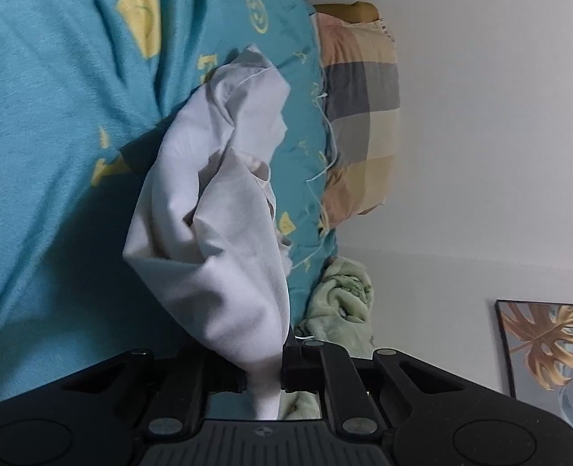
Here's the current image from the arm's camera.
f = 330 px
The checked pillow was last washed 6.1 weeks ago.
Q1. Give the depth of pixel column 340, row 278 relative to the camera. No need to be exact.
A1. ~103 centimeters

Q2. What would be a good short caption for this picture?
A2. Gripper lifting a cloth off a bed

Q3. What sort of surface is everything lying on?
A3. A bed with a blue-teal patterned cover

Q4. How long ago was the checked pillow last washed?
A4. The checked pillow was last washed 6.1 weeks ago.

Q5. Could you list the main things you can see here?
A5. I can see a black gripper holding a pale cloth, a patterned bed cover, a checked pillow, a bunched-up green cloth, a thin white cord and part of a framed leaf picture.

